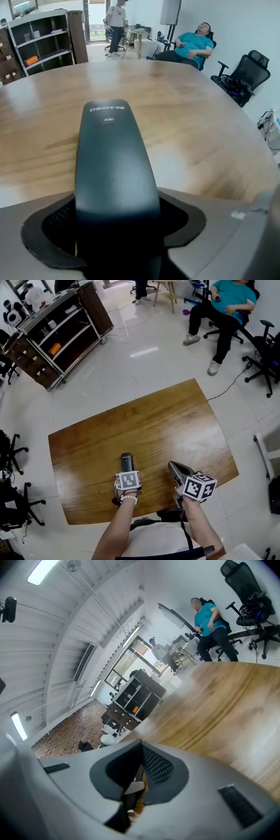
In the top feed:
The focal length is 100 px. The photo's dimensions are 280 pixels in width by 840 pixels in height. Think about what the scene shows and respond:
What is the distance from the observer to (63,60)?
1.112 metres

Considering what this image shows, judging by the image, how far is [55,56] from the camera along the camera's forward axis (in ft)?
2.619

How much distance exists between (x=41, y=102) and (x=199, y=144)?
28.6 cm

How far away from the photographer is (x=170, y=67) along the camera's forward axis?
342 mm

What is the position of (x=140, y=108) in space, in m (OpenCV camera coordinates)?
(0.001, -0.053, 0.176)

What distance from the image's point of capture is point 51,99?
0.457 feet

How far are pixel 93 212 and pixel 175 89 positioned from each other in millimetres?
279

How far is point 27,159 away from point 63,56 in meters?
1.925

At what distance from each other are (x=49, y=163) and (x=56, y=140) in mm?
34

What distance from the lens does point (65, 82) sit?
0.576 feet

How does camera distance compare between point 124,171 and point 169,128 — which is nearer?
point 124,171

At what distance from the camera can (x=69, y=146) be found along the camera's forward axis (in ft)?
0.358

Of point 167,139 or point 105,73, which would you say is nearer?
point 167,139

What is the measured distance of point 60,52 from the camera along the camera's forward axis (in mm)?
854

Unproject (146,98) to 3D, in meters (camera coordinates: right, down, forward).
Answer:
(0.015, -0.078, 0.196)

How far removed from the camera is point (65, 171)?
0.094m

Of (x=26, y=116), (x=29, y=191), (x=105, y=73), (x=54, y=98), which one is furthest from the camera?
(x=105, y=73)

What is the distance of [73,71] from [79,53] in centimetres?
151.1

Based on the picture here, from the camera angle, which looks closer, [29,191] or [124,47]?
[29,191]

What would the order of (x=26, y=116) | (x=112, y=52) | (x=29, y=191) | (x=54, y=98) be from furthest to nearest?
(x=112, y=52) → (x=54, y=98) → (x=26, y=116) → (x=29, y=191)

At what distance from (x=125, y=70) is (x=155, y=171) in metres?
0.266

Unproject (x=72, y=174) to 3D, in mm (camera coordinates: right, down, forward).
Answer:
(-71, 39, 95)

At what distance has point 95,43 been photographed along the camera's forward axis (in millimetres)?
2641
